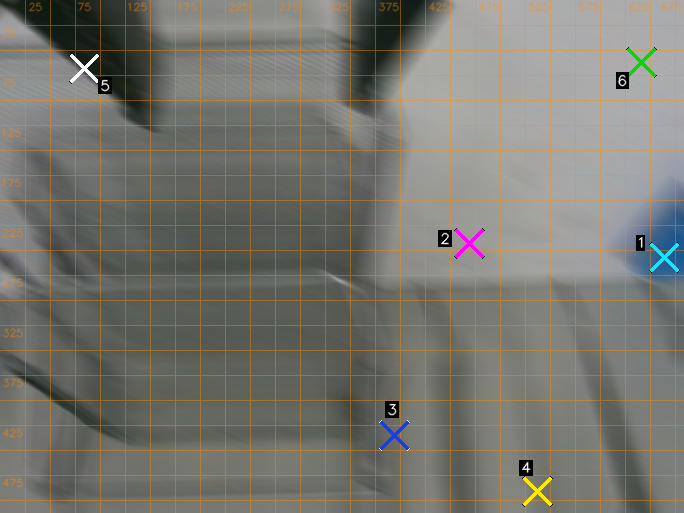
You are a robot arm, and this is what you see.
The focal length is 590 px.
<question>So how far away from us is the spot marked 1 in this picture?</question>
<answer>It's about 69.3 cm away.</answer>
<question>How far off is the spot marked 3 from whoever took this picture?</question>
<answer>63.8 cm or so.</answer>
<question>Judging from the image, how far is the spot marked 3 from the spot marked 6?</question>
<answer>Roughly 42.8 cm in a straight line.</answer>
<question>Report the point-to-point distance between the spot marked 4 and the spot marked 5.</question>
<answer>~65.6 cm</answer>
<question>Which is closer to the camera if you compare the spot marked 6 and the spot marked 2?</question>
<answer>The spot marked 6.</answer>
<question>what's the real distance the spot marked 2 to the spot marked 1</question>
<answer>Just about 22.9 cm.</answer>
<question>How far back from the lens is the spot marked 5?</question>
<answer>I'd estimate 8.1 cm.</answer>
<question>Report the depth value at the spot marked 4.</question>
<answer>Depth: 62.7 cm.</answer>
